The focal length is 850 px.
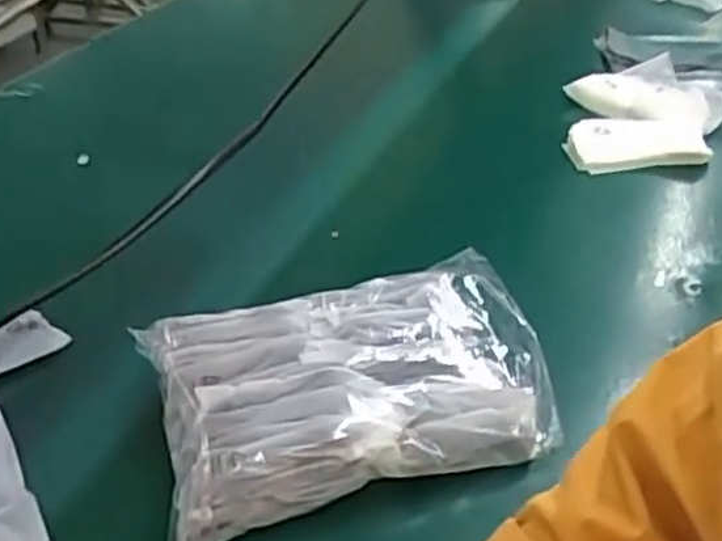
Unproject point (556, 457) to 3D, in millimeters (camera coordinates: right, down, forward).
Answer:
(163, 156, 699)

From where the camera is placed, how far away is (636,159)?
107.4 centimetres

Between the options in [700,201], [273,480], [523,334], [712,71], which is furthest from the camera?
[712,71]

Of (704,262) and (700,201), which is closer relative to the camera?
(704,262)

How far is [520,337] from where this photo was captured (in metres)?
0.717

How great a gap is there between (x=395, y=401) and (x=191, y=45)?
3.104 ft

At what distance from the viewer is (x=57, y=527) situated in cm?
64.8

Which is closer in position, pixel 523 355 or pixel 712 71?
pixel 523 355

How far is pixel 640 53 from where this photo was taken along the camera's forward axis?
1.397 m

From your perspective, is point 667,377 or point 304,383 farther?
point 304,383

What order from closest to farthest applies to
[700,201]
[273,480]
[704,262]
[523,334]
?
[273,480] → [523,334] → [704,262] → [700,201]

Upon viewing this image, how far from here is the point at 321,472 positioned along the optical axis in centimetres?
63.4

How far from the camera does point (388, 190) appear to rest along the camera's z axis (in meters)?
1.112

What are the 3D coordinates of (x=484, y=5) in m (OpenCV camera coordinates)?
(0.216, -0.465, 1.473)

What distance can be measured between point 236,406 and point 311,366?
0.211 feet

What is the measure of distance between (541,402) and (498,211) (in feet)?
1.885

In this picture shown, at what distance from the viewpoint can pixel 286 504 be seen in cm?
63.5

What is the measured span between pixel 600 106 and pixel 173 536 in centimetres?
84.3

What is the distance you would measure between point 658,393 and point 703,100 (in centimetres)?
87.5

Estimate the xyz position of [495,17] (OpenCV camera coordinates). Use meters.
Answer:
(0.239, -0.449, 1.487)

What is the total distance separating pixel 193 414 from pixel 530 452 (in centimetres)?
26.5

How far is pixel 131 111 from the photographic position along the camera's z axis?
57.93 inches

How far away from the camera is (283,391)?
0.661 metres
